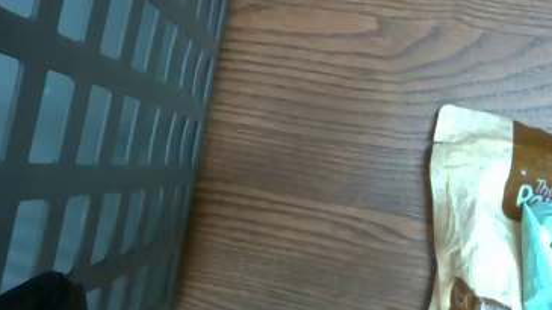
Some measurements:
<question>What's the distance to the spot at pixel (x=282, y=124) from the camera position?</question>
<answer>32.0 cm</answer>
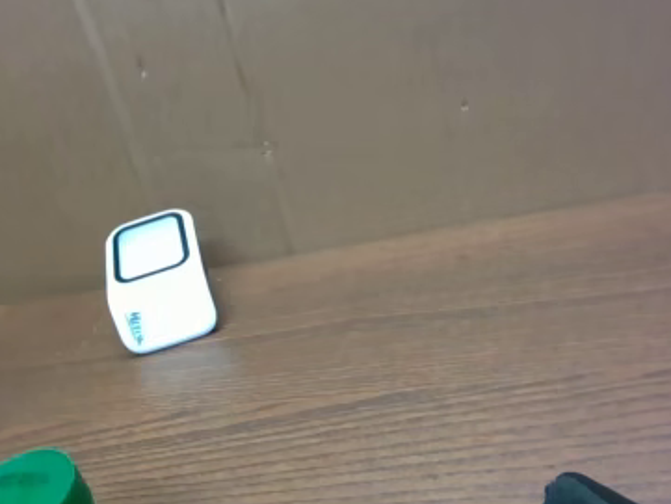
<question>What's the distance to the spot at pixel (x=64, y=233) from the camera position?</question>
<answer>68.6 cm</answer>
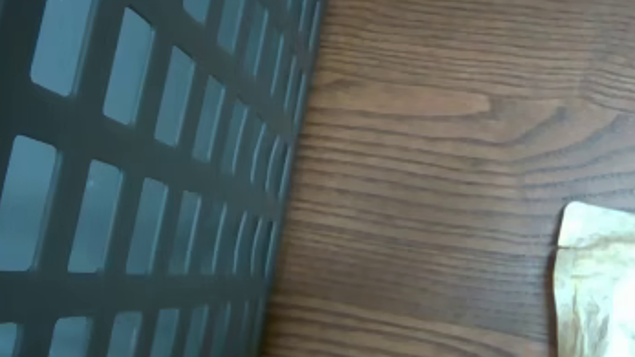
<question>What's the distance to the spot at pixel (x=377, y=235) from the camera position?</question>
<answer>31.7 cm</answer>
